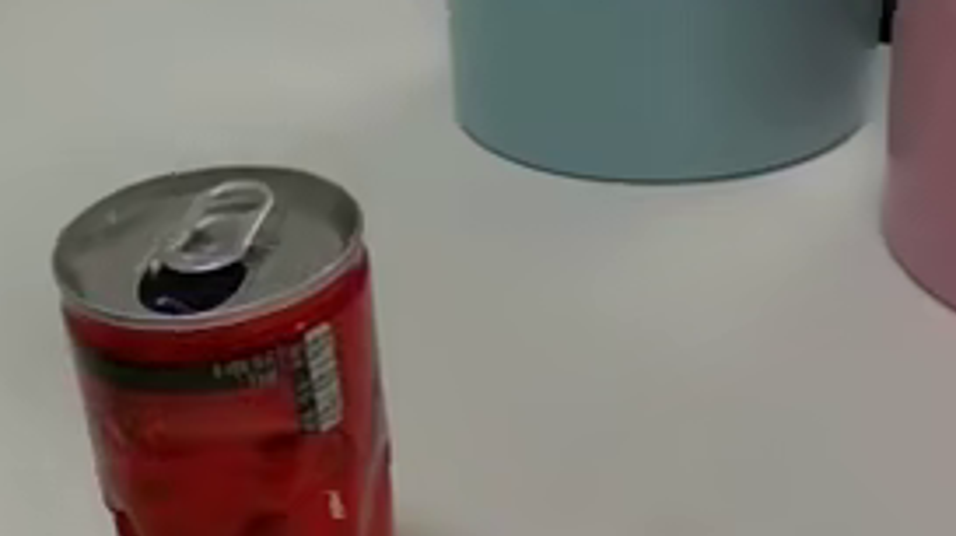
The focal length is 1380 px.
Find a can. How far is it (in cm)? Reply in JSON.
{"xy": [236, 471], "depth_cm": 22.2}
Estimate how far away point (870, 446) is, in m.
0.327
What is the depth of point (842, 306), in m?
0.380
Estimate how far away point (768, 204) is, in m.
0.435
